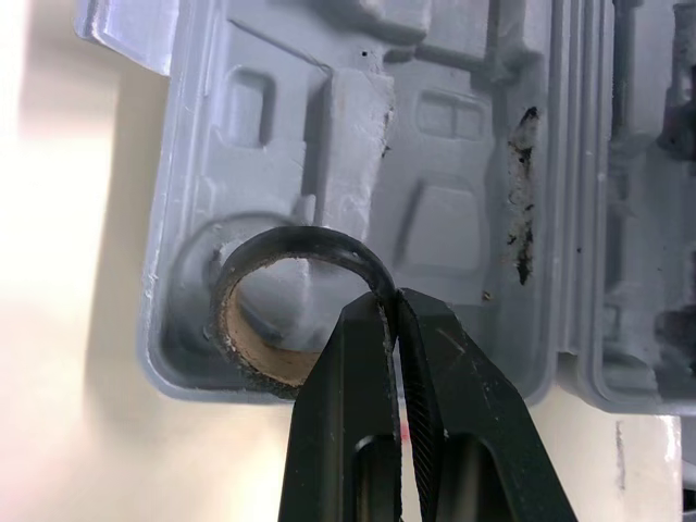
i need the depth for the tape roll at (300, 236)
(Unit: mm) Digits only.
92
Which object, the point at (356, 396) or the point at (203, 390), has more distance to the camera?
point at (203, 390)
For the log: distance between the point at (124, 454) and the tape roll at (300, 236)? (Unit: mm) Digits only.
81
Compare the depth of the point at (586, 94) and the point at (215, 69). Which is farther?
point at (586, 94)
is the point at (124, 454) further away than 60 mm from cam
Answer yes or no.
yes
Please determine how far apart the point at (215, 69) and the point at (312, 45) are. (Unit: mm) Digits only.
30
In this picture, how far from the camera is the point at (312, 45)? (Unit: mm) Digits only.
128
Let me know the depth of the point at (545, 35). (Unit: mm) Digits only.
144
